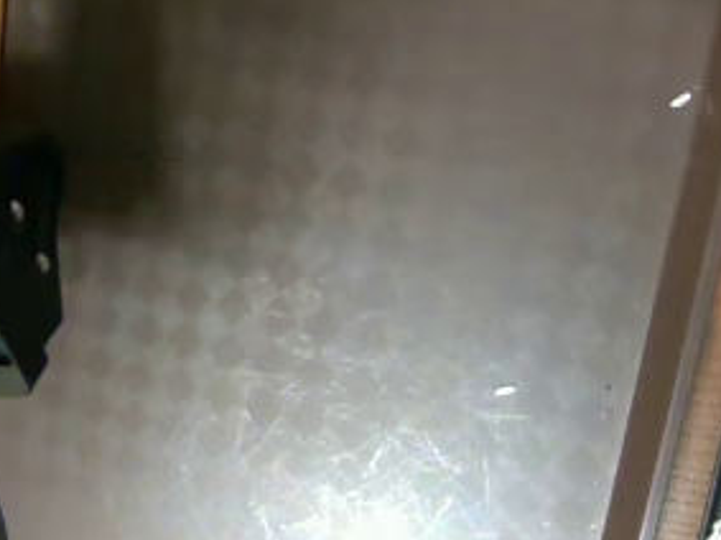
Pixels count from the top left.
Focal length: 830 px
Q: In this image, which is closer: the spot at x=355, y=171 or pixel x=44, y=411?
A: the spot at x=355, y=171
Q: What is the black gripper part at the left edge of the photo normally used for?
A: It is normally used for grasping and holding objects.
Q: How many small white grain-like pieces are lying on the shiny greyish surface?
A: There are two small white pieces.
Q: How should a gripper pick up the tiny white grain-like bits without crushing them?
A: Pinch each one lightly between the fingertips, using very little force.
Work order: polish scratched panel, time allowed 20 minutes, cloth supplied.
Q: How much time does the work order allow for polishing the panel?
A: 20 minutes
Q: Compute the depth of pixel x=571, y=1 in camera coordinates. Give it in inches.
A: about 10.1 inches
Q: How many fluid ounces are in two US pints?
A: 32 fluid ounces
